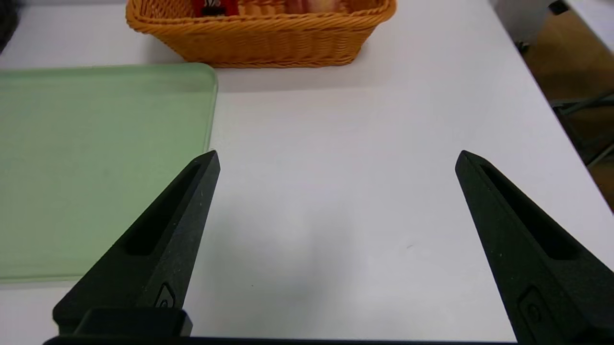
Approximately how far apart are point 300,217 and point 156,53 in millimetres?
321

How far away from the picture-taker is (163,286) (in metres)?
0.08

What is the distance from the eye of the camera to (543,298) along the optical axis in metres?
0.07

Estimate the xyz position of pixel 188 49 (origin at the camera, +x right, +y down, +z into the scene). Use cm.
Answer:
(-14.5, -15.1, 37.0)

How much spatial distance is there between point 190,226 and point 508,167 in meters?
0.34

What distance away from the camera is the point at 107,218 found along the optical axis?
29.4 centimetres

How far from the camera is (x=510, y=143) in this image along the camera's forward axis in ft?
1.14

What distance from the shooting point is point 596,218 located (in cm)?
29.7

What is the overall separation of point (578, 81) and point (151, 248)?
186.7cm

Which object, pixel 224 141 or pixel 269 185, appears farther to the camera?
pixel 224 141

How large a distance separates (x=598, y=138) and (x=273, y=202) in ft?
4.40

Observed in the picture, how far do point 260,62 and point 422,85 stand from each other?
210 millimetres

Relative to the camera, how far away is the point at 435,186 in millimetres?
317

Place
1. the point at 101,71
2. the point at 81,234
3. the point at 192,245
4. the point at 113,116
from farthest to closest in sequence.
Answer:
the point at 101,71 > the point at 113,116 > the point at 81,234 > the point at 192,245

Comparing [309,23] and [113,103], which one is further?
[113,103]

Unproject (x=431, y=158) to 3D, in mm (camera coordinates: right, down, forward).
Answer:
(132, -19, 336)

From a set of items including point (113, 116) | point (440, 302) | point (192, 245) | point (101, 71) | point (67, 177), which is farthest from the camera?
point (101, 71)

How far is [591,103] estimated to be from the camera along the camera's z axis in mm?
1184

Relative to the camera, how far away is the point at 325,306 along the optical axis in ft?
0.84

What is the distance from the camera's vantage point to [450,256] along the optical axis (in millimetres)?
277

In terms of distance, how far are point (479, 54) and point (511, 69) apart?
0.04 meters

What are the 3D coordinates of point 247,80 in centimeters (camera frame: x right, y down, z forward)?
(-8.0, -12.3, 40.2)

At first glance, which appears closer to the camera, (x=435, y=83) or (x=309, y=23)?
(x=309, y=23)
